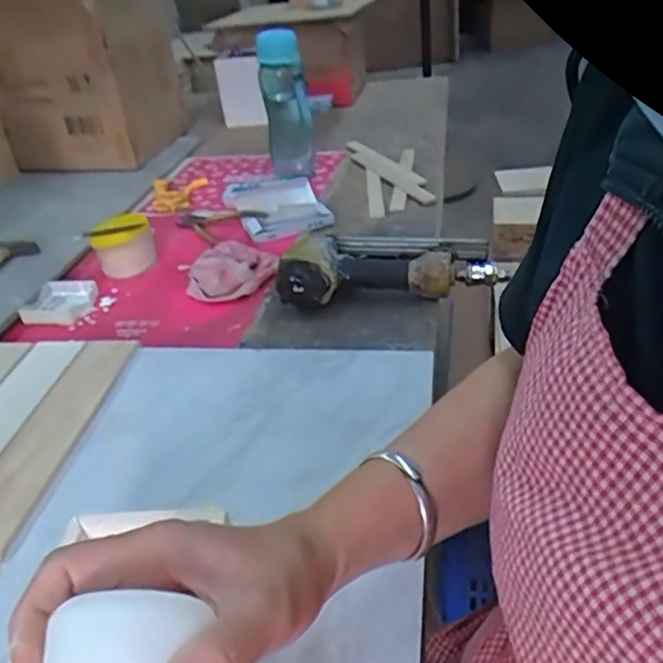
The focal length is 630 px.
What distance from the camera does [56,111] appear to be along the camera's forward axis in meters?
1.109

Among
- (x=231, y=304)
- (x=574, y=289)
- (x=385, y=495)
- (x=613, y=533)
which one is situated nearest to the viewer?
(x=613, y=533)

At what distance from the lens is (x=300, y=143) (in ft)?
3.584

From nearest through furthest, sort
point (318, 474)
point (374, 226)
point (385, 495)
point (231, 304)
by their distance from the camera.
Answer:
point (385, 495) < point (318, 474) < point (231, 304) < point (374, 226)

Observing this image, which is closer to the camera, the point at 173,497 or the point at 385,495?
the point at 385,495

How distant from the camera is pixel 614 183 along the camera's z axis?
0.220 m

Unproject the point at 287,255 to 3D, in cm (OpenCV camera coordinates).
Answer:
(-5.0, -8.7, 71.4)

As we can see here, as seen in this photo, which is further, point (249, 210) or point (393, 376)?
point (249, 210)

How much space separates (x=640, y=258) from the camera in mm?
220

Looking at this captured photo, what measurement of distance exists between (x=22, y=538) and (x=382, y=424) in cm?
29.1

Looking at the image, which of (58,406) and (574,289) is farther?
(58,406)

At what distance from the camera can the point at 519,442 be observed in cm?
27.6

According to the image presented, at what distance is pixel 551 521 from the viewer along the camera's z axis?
0.250 meters

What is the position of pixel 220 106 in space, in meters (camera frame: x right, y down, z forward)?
(-0.246, -0.500, 1.387)

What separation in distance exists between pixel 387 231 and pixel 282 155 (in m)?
0.321

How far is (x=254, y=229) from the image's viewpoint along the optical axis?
902mm

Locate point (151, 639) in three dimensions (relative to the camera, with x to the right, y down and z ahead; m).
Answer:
(-0.067, 0.114, 0.235)

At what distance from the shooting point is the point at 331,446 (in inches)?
20.46

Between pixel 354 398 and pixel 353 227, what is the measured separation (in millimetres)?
383

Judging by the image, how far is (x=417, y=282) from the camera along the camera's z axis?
27.11 inches

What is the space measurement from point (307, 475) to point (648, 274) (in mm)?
336

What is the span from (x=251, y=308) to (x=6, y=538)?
0.366 metres

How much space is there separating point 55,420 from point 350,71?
3.941 ft
